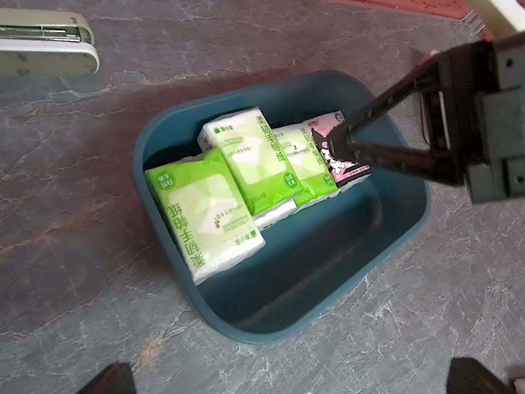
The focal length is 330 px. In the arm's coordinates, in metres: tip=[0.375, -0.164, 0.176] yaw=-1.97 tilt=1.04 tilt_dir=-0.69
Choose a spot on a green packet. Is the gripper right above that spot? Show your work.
Green packet: at (214, 233)
Going straight down, the gripper lands at: (186, 383)
Offset right in the picture ≈ -0.005 m (as if seen from straight overhead; perspective puts the point's pixel right of the landing spot)
Offset up in the picture ≈ 0.078 m
Picture right, in the arm's axes = (cos(yaw), sin(yaw)) = (cos(-1.97), sin(-1.97)) = (-0.389, -0.921)
Picture up, in the arm's axes = (-sin(yaw), cos(yaw)) = (0.921, -0.389)
Move = offset right * picture right + offset up * picture up = -0.005 * (-0.389, -0.921) + 0.078 * (0.921, -0.389) = (0.074, -0.026) m
Goal = tip + move = (0.375, -0.164) + (0.074, -0.026) = (0.449, -0.190) m
Length of the move = sqrt(0.074^2 + (-0.026)^2) = 0.078 m
Lined up (within 0.02 m)? 0.078 >= 0.02, so no
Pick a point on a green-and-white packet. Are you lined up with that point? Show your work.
Green-and-white packet: at (293, 136)
Going straight down, the gripper lands at: (186, 383)
Offset right in the picture ≈ 0.065 m
Offset up in the picture ≈ 0.193 m
Picture right, in the arm's axes = (cos(yaw), sin(yaw)) = (cos(-1.97), sin(-1.97)) = (-0.389, -0.921)
Picture up, in the arm's axes = (-sin(yaw), cos(yaw)) = (0.921, -0.389)
Move = offset right * picture right + offset up * picture up = 0.065 * (-0.389, -0.921) + 0.193 * (0.921, -0.389) = (0.152, -0.135) m
Goal = tip + move = (0.375, -0.164) + (0.152, -0.135) = (0.527, -0.299) m
Length of the move = sqrt(0.152^2 + (-0.135)^2) = 0.203 m
Lined up (within 0.02 m)? 0.203 >= 0.02, so no
